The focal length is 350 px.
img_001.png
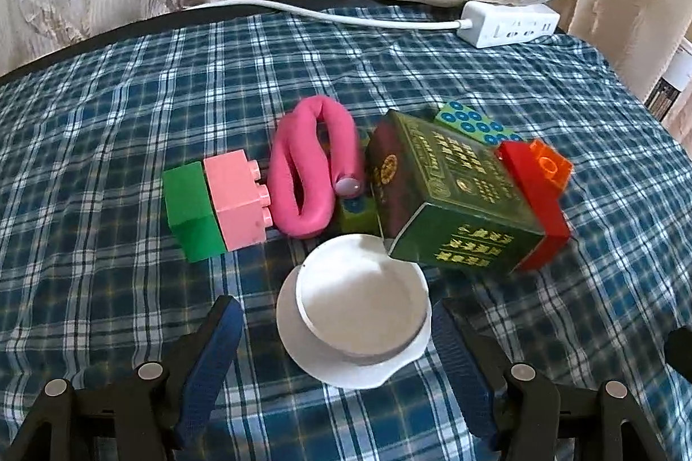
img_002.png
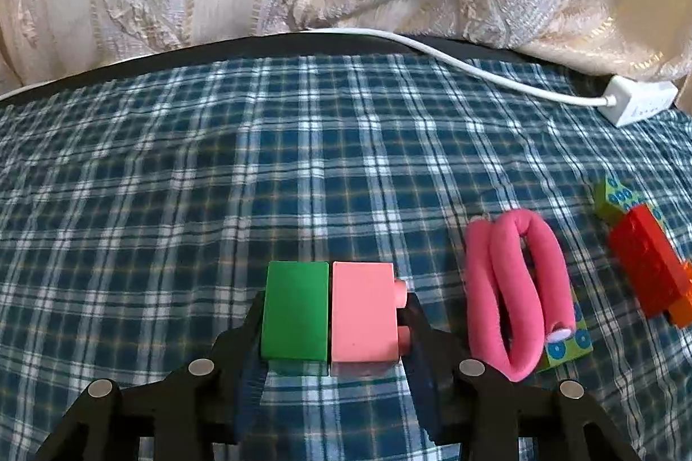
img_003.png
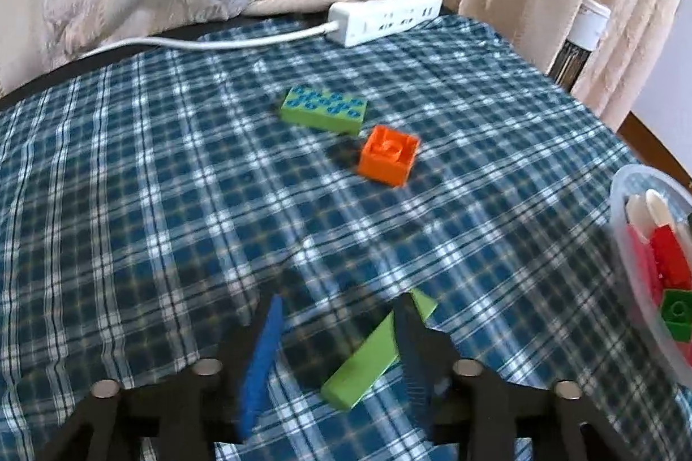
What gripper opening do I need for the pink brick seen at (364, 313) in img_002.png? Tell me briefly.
I'd say 1.9 cm.
